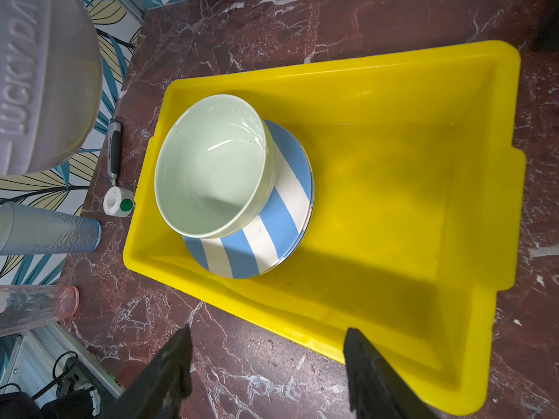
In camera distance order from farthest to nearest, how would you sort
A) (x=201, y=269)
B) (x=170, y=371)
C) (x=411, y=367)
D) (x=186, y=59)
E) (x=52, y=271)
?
(x=52, y=271) → (x=186, y=59) → (x=201, y=269) → (x=411, y=367) → (x=170, y=371)

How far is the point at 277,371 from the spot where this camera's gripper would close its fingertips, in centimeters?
24.5

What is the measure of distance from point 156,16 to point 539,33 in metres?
0.674

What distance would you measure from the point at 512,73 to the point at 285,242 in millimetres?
224

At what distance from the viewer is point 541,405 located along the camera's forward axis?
0.214 m

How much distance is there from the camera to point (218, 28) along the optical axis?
443 millimetres

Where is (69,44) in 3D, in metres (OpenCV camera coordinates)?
(-0.134, -0.099, 0.141)

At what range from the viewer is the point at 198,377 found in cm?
33.6

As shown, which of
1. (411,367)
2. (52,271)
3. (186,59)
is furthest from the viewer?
(52,271)

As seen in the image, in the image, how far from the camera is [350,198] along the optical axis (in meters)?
0.293

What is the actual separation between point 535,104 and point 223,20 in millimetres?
477

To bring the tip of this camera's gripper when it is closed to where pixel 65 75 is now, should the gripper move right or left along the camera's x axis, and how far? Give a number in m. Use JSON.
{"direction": "left", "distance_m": 0.130}

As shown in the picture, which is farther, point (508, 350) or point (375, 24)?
point (375, 24)

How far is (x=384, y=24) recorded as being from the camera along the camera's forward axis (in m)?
0.320

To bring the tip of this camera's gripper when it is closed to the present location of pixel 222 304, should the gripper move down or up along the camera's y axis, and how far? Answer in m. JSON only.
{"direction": "down", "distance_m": 0.038}

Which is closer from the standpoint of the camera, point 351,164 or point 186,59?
point 351,164

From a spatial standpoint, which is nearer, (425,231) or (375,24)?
(425,231)

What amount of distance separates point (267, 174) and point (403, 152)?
0.538ft

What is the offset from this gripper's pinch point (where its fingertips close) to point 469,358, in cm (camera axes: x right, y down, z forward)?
(12.6, 3.9, 6.3)

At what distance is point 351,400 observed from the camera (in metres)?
0.090

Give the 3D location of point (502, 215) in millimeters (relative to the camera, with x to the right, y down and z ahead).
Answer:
(146, 4, 164)

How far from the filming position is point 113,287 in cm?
43.4

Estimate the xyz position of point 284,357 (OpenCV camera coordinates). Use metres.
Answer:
(0.005, 0.171, 0.297)

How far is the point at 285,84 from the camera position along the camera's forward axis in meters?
0.258

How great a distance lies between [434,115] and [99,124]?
2.348 ft

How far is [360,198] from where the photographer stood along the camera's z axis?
0.948ft

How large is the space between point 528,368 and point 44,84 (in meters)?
0.417
